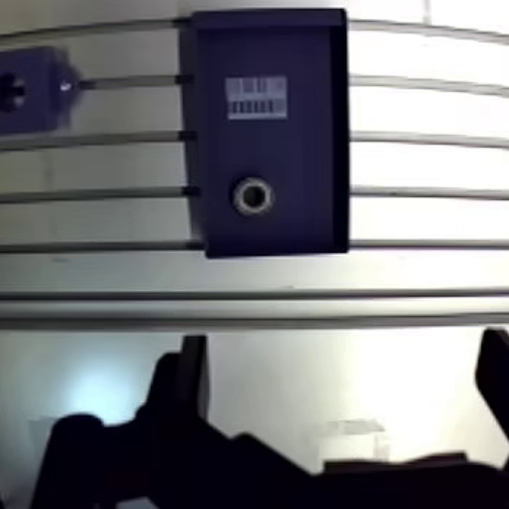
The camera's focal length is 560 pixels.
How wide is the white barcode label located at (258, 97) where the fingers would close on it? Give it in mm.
Looks like 37 mm.

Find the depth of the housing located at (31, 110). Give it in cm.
About 44.1 cm.

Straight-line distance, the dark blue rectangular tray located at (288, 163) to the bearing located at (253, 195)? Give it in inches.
About 1.6 in.

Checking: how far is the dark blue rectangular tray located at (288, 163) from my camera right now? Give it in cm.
That's 48.0 cm.

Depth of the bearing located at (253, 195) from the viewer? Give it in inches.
That's 19.2 in.

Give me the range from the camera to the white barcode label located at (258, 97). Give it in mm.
459 mm, roughly.

